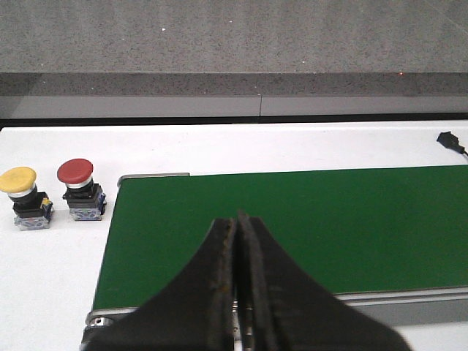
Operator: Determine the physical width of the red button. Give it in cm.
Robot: To grasp the red button, the gripper must open about 3.7 centimetres.
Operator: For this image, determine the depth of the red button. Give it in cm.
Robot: The red button is at a depth of 40.6 centimetres.
